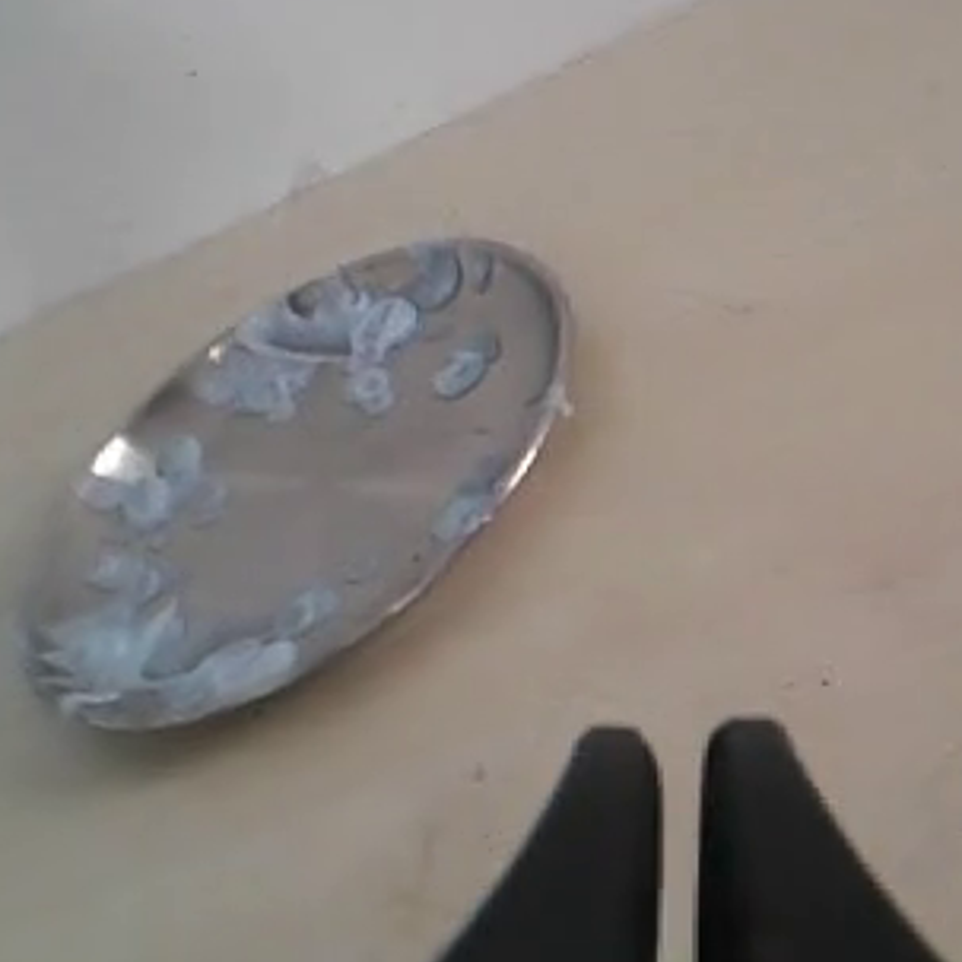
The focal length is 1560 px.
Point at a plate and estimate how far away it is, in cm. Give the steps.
Position in the image: (322, 458)
Endpoints: (68, 714), (526, 256)
Apparent size = sqrt((526 - 68)^2 + (714 - 256)^2) = 648 px
Real size ≈ 19.8 cm
Depth = focal length * real size / apparent size = 1560 * 19.8 / 648 = 47.7 cm
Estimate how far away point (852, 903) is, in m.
0.090
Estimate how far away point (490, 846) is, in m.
0.362
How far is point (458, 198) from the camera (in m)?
0.608
